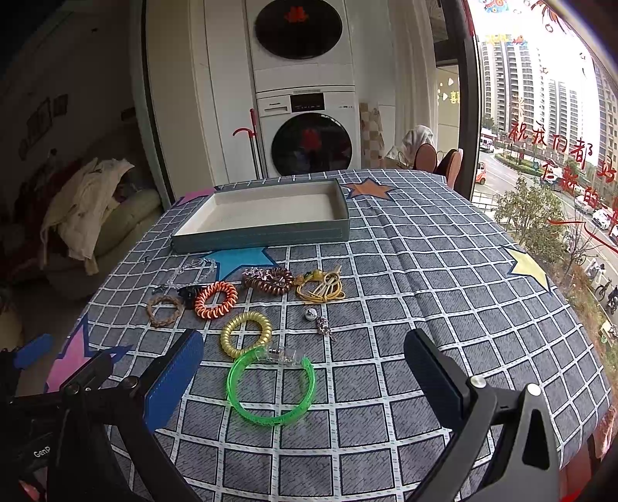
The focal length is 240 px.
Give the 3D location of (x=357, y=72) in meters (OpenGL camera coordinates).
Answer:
(0.353, 1.231, -1.135)

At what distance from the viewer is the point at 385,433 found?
0.137 metres

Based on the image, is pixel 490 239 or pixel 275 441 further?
pixel 490 239

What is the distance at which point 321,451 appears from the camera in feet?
0.432

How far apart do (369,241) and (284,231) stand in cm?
12.7

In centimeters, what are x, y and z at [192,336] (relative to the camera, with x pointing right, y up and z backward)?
(-5.0, -3.3, -9.7)

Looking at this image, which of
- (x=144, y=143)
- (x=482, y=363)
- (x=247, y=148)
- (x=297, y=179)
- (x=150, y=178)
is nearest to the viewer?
(x=482, y=363)

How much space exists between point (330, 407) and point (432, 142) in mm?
1196

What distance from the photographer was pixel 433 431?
0.420 feet

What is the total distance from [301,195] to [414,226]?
0.261 meters

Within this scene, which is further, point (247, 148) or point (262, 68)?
point (247, 148)

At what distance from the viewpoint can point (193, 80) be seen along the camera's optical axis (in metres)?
0.815

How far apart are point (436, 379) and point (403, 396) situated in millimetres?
114

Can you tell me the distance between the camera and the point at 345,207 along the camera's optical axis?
374 mm

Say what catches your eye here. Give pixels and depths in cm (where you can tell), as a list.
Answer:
- yellow coil (245,334): 23.2 cm
- brown coil (270,281): 27.5 cm
- green bangle (270,386)
- braided tan bracelet (165,310)
- empty grey tray (263,234): 34.6 cm
- orange coil ring (215,299)

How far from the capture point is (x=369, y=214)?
417 mm

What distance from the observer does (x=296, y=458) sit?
12.9 cm

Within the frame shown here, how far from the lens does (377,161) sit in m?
1.451
